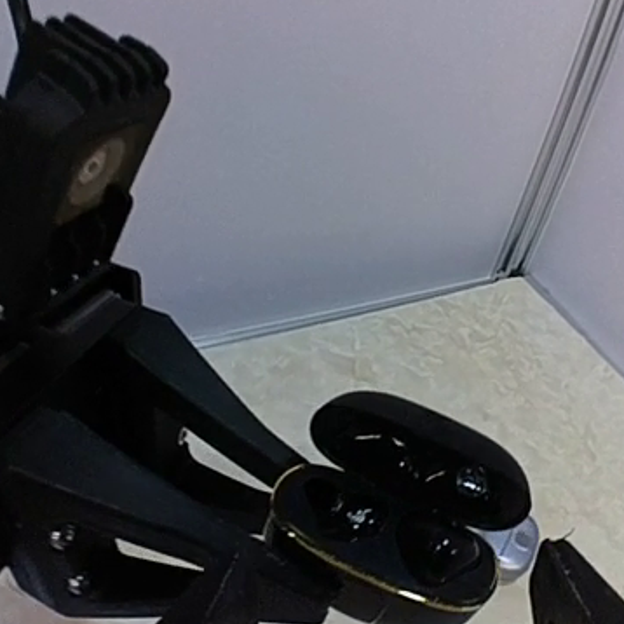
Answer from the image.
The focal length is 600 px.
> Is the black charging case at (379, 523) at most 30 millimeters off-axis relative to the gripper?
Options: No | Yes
Yes
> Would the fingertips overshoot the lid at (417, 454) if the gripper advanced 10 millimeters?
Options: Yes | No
No
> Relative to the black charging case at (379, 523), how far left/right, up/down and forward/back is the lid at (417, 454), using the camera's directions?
right 8 millimeters / up 14 millimeters / forward 7 millimeters
